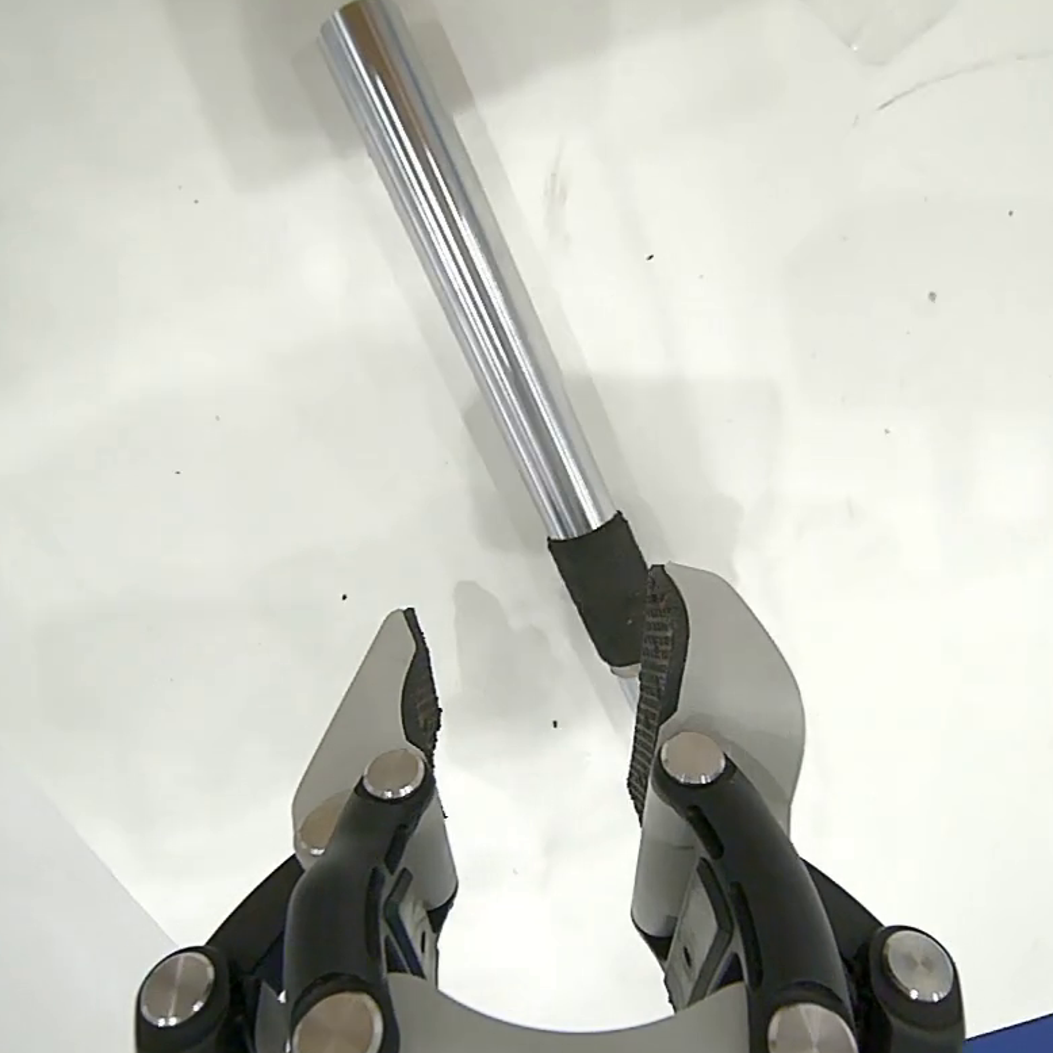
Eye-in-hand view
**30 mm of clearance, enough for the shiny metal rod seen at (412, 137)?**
Yes.

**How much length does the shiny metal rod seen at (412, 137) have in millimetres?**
108 mm.

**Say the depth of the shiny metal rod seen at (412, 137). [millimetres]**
120 mm.

